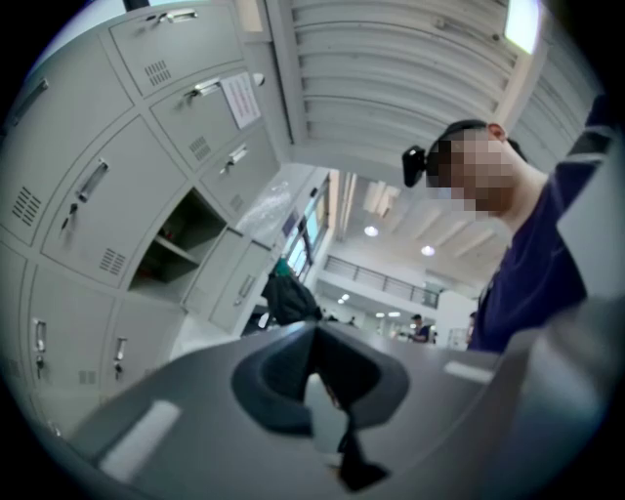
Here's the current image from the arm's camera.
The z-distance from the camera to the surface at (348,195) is 471.6 cm.
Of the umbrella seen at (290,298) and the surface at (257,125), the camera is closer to the umbrella seen at (290,298).
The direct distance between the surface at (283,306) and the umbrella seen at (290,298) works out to 1.8 cm.
